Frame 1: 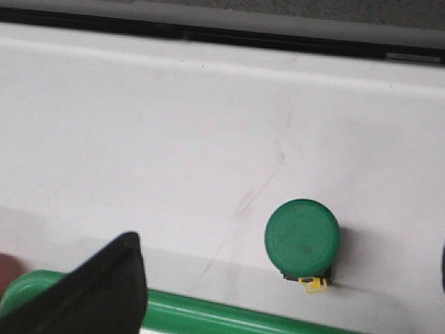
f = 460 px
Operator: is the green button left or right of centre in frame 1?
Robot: right
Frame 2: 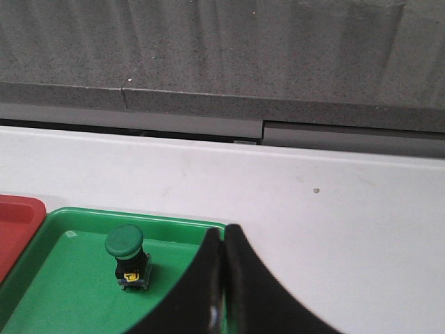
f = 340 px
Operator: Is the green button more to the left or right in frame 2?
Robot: left
